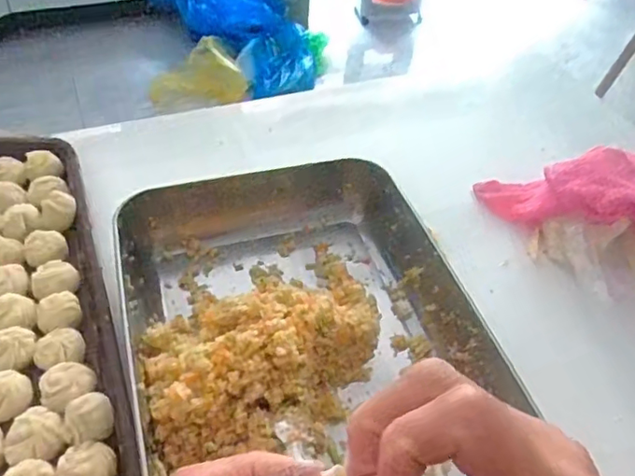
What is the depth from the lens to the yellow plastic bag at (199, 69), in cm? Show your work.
Opposite edges: (149, 85), (248, 85)
True size parallel to the image plane ~ 32.4 cm
Size in pixels = 248 - 149 = 99 px
Focal length ~ 560 px
Distance = focal length * true size / size in pixels = 560 * 32.4 / 99 = 183.3 cm
